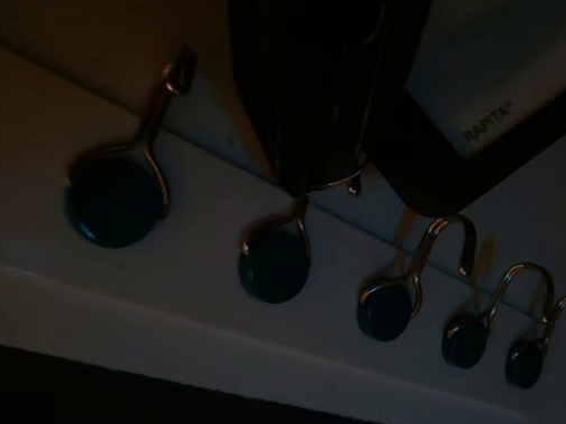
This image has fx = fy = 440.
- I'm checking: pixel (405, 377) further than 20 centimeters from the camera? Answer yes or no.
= No
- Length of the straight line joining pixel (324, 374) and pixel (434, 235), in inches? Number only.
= 2.2
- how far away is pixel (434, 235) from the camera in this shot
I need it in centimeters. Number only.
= 14.3
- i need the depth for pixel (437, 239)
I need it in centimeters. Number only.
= 14.4
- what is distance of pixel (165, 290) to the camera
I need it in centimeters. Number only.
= 10.3
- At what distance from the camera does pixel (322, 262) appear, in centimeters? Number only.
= 12.4
